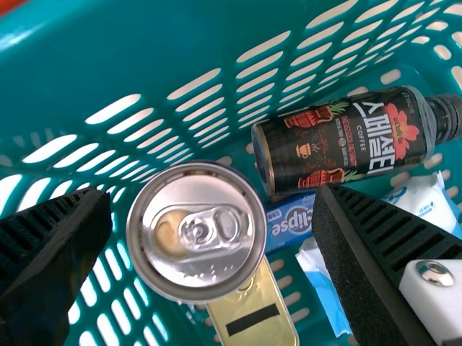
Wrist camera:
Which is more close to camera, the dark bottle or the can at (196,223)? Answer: the can
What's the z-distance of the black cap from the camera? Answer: 0.215m
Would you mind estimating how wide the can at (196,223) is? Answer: 0.054m
